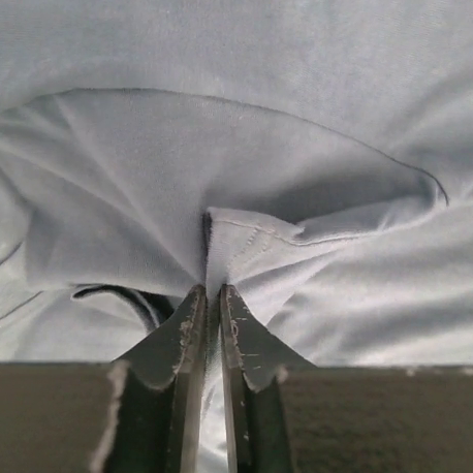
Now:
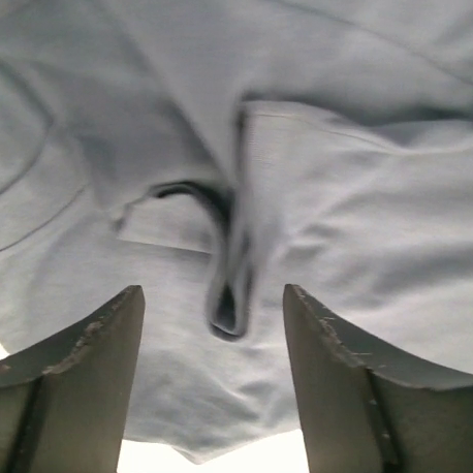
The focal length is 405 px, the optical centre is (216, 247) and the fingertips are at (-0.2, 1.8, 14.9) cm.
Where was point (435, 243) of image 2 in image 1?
[394, 305]
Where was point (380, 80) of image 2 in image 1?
[331, 167]
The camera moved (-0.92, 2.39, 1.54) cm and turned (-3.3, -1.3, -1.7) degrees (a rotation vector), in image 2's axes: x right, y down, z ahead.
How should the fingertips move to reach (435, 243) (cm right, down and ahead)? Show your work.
In image 1: (394, 305)
Lens distortion: small
Corrected for the turn = (394, 305) rotated by (3.3, 1.3, 1.7) degrees = (402, 287)
Disparity in y = 287 - 243 = 44 px
Pixels from centre = 287 - 247 = 40 px
Depth = (focal length × move down - pixels from centre × move ahead) / disparity = (405 × 2.39 - 40 × 1.54) / 44 = (967.95 - 61.6) / 44 = 906.35 / 44 = 20.6 cm
Right of the camera ≈ 11.3 cm
Down from the camera ≈ -0.2 cm
Offset = (right, down, depth) - fingertips = (11.3, -0.2, 20.6) - (-0.2, 1.8, 14.9) = (11.5, -2.0, 5.7) cm
Between the fingers? no
